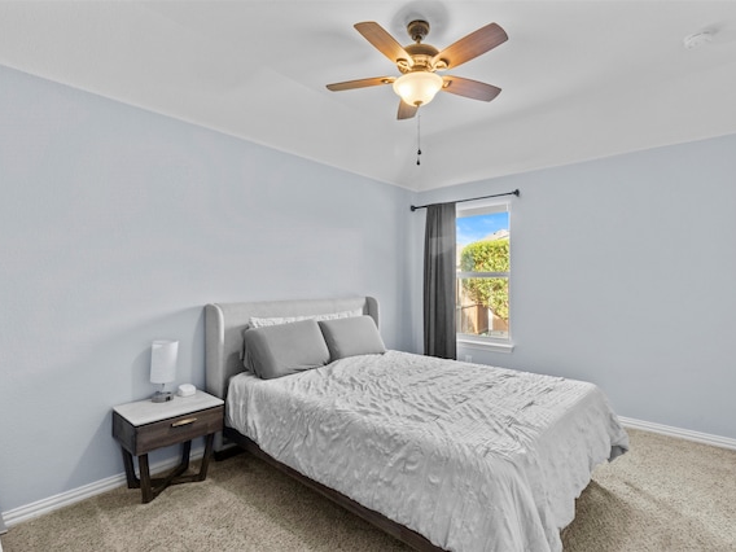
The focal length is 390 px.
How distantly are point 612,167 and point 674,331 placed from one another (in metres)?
1.50

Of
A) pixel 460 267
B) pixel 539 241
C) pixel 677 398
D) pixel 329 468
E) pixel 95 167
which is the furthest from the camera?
pixel 460 267

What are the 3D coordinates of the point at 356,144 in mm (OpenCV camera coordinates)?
(-103, -1284, 3847)

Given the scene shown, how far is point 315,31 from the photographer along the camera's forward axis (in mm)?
2331

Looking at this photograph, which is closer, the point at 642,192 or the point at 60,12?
the point at 60,12

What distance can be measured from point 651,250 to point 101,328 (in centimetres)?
418

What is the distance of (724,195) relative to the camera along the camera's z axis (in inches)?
116

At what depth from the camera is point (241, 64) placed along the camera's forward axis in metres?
2.66

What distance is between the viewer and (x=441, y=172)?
4.51 m

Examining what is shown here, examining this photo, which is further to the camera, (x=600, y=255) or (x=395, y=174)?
(x=395, y=174)

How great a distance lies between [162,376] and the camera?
8.46 ft

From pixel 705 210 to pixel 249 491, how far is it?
393 centimetres

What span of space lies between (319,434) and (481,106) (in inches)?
111

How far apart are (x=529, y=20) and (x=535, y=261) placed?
236cm

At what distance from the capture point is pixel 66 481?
7.75 ft

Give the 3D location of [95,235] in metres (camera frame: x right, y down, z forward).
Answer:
(-1.69, -0.25, 2.49)

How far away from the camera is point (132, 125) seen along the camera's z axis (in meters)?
2.67

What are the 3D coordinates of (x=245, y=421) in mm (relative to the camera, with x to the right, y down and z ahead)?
(-804, 961, 2620)

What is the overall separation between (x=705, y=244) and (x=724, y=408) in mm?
1280

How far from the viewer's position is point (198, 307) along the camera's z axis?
2996mm

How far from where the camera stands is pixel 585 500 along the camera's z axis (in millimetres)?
2257

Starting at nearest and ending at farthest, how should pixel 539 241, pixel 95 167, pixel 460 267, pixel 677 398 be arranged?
pixel 95 167 → pixel 677 398 → pixel 539 241 → pixel 460 267

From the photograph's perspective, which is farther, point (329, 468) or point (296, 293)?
point (296, 293)
